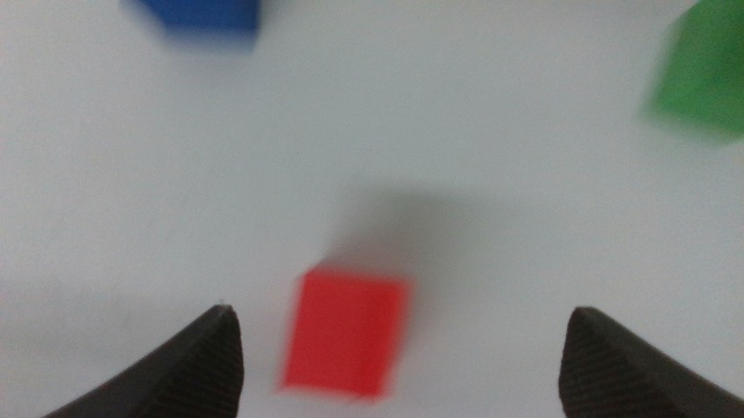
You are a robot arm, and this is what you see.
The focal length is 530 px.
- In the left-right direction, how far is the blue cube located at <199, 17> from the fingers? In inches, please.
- 3.7 in to the left
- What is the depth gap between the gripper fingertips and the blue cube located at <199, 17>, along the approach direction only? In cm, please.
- 17.9 cm
